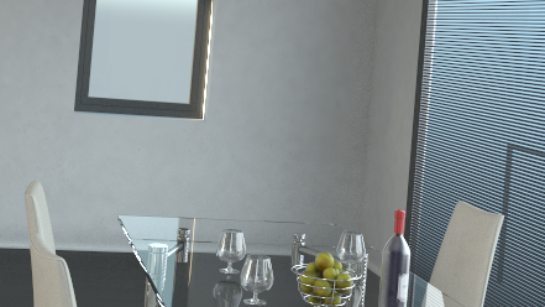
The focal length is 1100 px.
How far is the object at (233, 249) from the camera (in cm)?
358.9
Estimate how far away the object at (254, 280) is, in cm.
320.0
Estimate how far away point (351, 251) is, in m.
3.682
